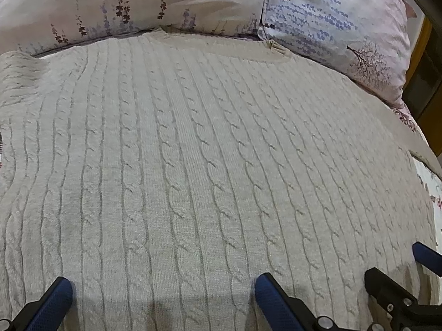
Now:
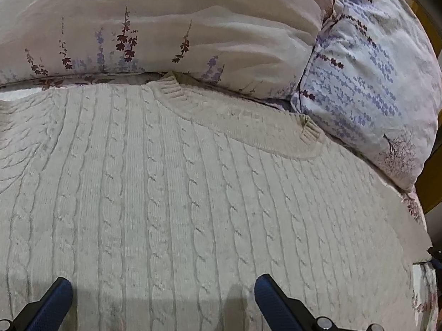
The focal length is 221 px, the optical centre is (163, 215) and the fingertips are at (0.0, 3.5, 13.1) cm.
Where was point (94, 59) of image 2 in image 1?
[101, 25]
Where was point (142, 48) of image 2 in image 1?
[134, 12]
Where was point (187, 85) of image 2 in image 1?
[172, 32]
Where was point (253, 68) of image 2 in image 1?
[217, 12]
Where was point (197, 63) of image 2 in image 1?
[175, 17]
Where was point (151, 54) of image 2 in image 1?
[141, 15]
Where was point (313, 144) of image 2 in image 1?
[280, 57]
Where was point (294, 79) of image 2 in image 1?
[253, 16]
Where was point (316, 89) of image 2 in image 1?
[274, 20]
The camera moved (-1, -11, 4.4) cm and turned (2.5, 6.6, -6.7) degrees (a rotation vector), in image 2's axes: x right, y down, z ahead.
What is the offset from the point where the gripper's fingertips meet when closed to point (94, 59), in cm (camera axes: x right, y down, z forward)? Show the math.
Match in image 1: (101, 25)
Lens distortion: too large to triangulate
Depth ≈ 17.3 cm
Right of the camera ≈ -7.0 cm
Down from the camera ≈ -15.7 cm
From the fingertips = (right, down, depth) - fingertips = (-7.0, -15.7, 17.3) - (0.0, 3.5, 13.1) = (-7.0, -19.2, 4.2) cm
Between the fingers? no
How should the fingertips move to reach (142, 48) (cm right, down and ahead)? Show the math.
Match in image 1: (134, 12)
Lens distortion: too large to triangulate
Depth ≈ 16.6 cm
Right of the camera ≈ -2.0 cm
Down from the camera ≈ -16.1 cm
From the fingertips = (right, down, depth) - fingertips = (-2.0, -16.1, 16.6) - (0.0, 3.5, 13.1) = (-2.0, -19.6, 3.5) cm
Between the fingers? no
